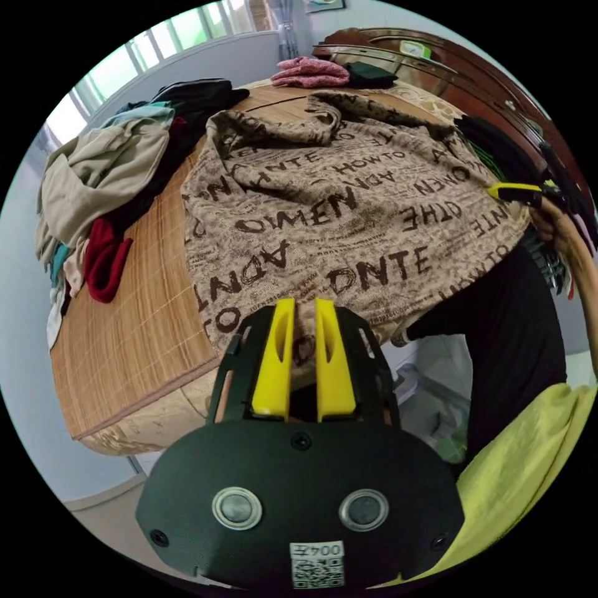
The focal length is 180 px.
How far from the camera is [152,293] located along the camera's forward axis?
0.234 m

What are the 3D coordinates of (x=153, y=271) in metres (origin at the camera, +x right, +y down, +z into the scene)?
(-0.267, -0.061, 0.245)

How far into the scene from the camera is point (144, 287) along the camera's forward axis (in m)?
0.239

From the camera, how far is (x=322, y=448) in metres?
0.044

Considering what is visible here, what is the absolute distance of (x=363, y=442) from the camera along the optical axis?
4.5cm

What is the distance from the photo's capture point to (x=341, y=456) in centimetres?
4.1

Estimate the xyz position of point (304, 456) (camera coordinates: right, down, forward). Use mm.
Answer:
(1, 47, 42)

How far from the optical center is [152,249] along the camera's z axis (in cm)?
25.8

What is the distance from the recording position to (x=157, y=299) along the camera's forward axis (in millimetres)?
230

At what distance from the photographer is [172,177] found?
0.323 m

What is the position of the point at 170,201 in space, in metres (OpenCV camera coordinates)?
(-0.301, -0.237, 0.290)

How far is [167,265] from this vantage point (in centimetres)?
24.3
